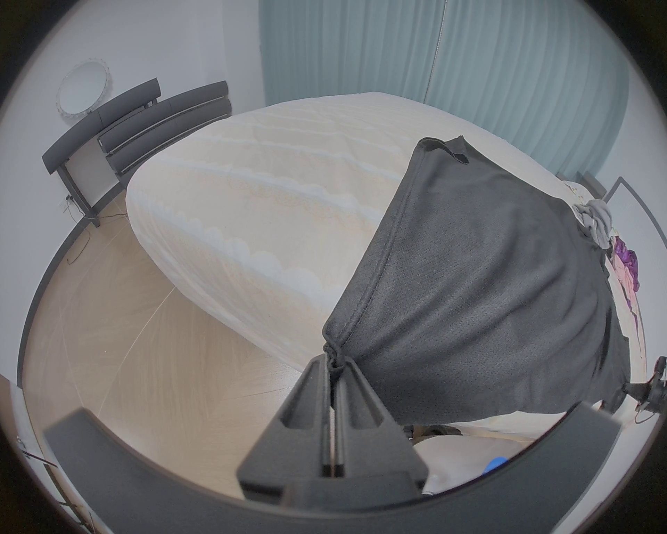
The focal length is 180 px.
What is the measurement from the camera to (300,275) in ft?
0.37

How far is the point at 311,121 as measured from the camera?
275 millimetres

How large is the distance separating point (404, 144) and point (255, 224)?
254 millimetres

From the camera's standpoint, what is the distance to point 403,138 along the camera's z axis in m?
0.25

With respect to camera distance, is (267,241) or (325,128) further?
(325,128)

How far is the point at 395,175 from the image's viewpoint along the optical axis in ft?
0.58

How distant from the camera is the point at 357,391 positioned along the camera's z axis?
62mm

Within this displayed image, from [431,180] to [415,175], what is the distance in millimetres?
19

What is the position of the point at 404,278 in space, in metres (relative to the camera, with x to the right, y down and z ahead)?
(0.045, 0.008, 0.109)

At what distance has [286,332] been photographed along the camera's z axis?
134mm

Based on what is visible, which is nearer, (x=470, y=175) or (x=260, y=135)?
(x=470, y=175)

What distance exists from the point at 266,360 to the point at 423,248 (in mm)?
479

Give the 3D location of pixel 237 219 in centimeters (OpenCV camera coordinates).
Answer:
(-7.8, -3.9, 13.3)

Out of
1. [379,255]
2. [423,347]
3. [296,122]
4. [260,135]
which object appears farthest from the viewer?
[296,122]

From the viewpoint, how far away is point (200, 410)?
13.42 inches

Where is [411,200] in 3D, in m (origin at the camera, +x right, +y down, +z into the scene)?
(0.070, -0.060, 0.149)

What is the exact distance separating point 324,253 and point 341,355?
63 mm

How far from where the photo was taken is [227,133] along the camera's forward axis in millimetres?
237

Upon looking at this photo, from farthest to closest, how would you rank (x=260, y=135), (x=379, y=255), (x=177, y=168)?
1. (x=260, y=135)
2. (x=177, y=168)
3. (x=379, y=255)

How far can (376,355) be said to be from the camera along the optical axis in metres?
0.09

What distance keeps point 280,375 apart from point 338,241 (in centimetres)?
44.8

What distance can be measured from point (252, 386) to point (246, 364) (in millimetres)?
59

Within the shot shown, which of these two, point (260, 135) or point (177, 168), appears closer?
point (177, 168)
